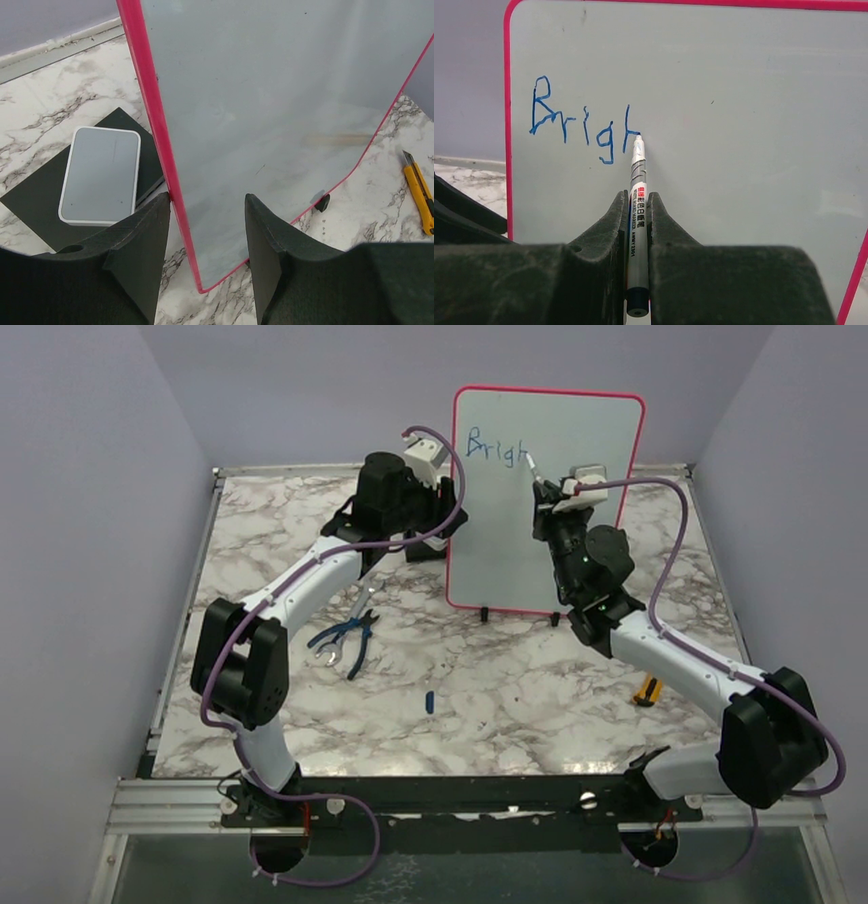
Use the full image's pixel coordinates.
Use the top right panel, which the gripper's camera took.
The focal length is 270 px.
estimated depth of the whiteboard @ (739, 135):
190 mm.
estimated depth of the spot at (719, 165):
199 mm.
estimated depth of the spot at (723, 95):
187 mm.
